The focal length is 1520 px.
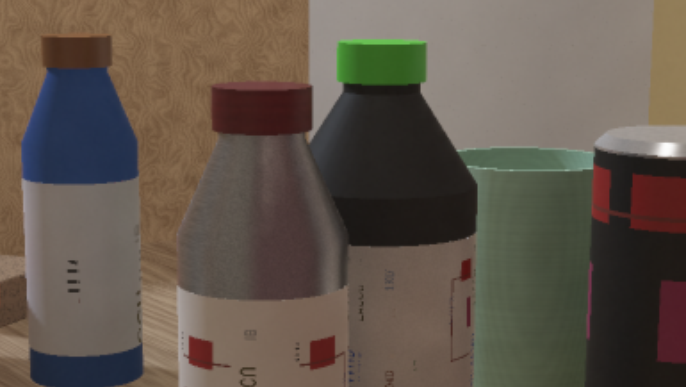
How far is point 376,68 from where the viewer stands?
497 millimetres

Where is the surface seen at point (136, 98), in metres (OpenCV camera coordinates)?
(-0.155, -0.071, 1.146)

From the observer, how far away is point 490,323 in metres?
0.64

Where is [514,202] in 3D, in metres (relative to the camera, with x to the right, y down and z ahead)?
(0.071, 0.004, 0.627)

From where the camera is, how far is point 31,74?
1.10 metres

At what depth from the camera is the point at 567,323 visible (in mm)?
637

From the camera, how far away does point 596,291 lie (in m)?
0.55

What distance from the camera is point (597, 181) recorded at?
0.55 meters

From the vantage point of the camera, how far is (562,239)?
630mm

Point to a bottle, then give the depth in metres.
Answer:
(262,348), 0.439 metres

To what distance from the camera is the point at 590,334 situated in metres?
0.56
